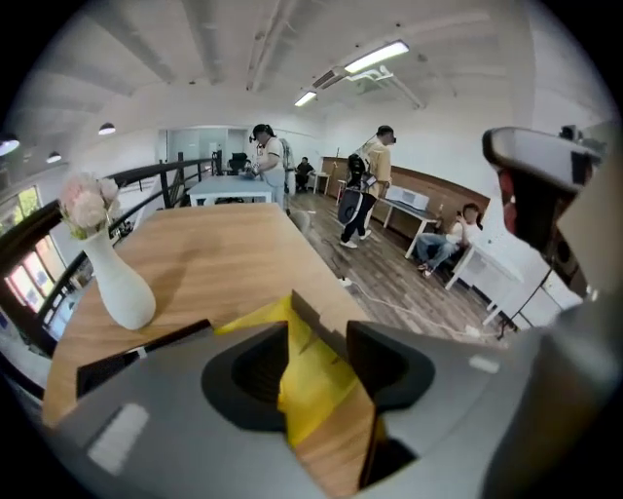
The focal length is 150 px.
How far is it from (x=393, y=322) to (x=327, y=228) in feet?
6.333

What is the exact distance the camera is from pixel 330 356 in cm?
23.4

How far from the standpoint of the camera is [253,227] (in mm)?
612

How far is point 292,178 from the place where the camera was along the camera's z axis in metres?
2.056

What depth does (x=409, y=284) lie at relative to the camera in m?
1.771

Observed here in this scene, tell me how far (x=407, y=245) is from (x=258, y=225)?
3110mm

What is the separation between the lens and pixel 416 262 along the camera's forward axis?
89.82 inches

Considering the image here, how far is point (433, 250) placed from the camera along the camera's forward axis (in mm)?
2013

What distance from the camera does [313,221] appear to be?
2.906 m

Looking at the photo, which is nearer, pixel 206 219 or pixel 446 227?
pixel 206 219

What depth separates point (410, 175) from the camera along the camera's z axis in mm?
2666

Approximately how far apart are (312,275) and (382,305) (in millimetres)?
1308

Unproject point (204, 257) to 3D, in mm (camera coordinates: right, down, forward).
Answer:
(-342, 22, 396)

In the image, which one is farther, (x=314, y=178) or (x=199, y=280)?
(x=314, y=178)

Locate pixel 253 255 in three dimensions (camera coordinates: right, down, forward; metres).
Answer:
(-0.196, 0.017, 0.451)

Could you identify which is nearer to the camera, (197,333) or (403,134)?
(197,333)

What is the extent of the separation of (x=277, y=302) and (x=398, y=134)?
13.306 ft

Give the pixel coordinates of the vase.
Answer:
(117, 284)
